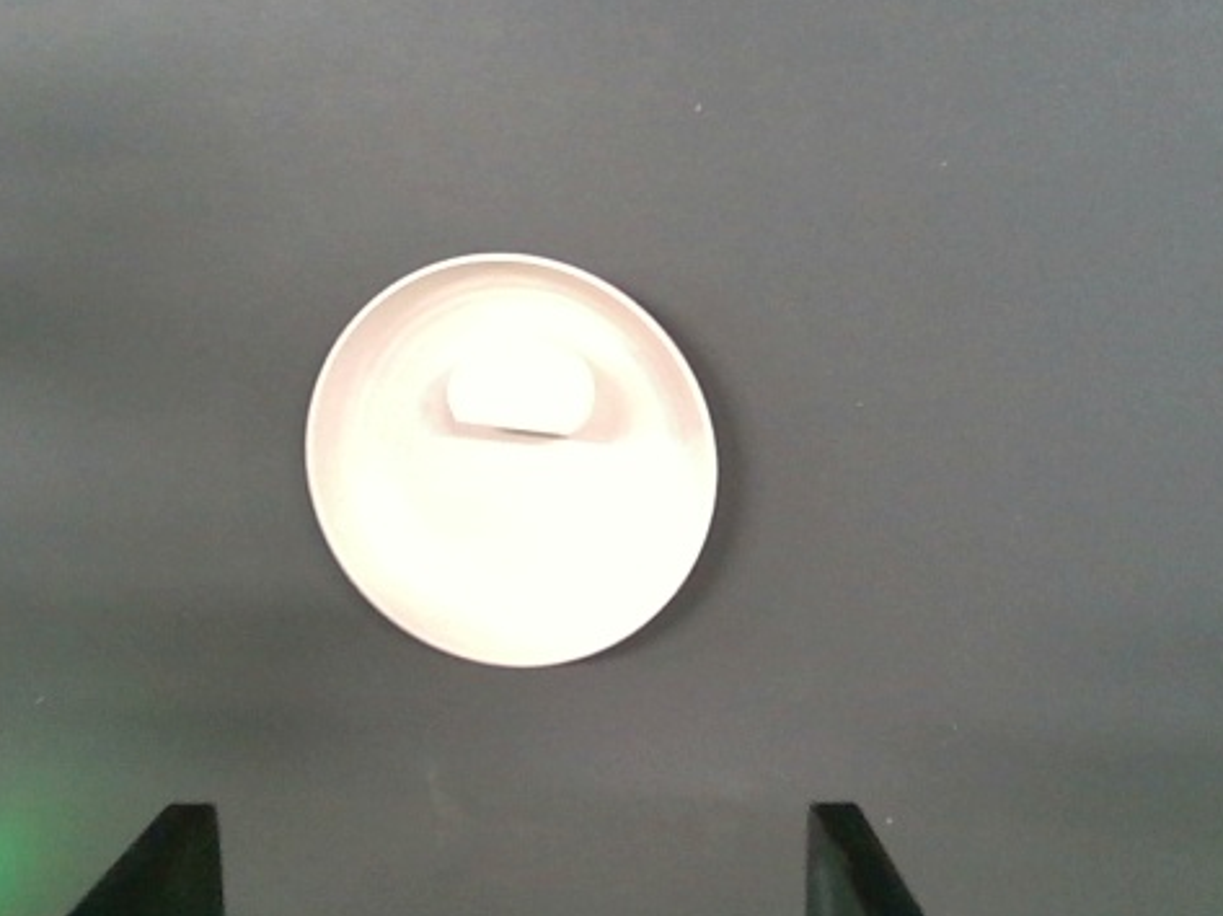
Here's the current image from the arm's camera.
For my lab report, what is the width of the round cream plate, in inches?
Roughly 7.7 inches.
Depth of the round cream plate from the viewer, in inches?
18.8 inches or so.
